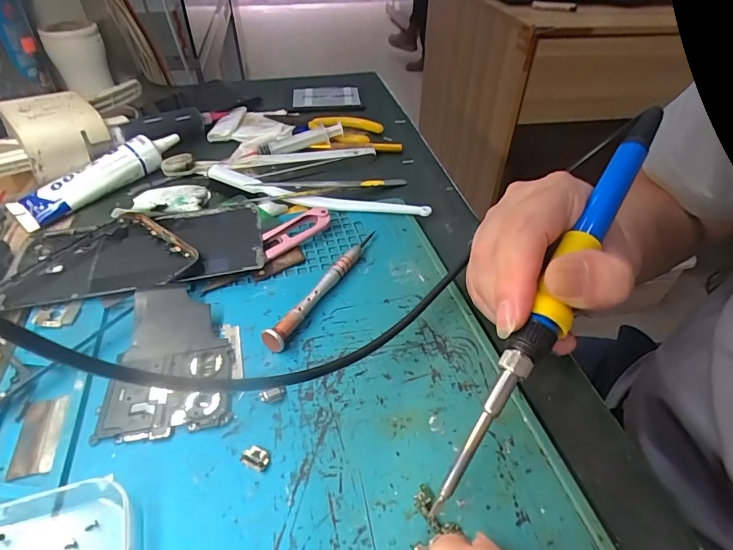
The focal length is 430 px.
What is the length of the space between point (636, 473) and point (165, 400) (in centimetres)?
21.7

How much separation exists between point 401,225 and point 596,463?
189 millimetres

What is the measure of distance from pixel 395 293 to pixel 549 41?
0.635 meters

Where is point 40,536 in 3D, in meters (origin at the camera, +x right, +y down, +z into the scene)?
(-0.123, 0.099, 0.161)

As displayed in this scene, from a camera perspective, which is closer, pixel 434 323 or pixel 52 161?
pixel 434 323

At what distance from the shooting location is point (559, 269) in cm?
17.0

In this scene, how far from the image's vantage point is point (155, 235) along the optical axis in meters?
0.282

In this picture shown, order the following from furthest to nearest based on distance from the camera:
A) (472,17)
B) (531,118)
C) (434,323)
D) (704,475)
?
(472,17) > (531,118) > (704,475) > (434,323)

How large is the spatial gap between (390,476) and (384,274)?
12.7 centimetres

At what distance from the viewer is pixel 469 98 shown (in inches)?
36.62

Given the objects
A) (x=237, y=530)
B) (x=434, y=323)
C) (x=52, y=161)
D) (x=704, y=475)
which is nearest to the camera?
(x=237, y=530)

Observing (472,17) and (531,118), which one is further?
(472,17)

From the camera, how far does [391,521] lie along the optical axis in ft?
0.557

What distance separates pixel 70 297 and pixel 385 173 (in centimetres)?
25.6

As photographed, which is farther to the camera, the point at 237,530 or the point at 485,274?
the point at 485,274

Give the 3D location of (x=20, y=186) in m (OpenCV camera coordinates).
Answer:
(-0.288, -0.073, 0.355)

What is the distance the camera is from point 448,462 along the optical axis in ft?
0.615

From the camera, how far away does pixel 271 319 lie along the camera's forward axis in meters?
0.249

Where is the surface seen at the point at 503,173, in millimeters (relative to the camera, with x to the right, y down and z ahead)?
(273, -202, 850)

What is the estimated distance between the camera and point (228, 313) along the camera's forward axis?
24.9 centimetres

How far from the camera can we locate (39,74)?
44.3 cm

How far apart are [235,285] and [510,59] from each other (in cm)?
70.4

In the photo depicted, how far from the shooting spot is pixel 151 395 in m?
0.207
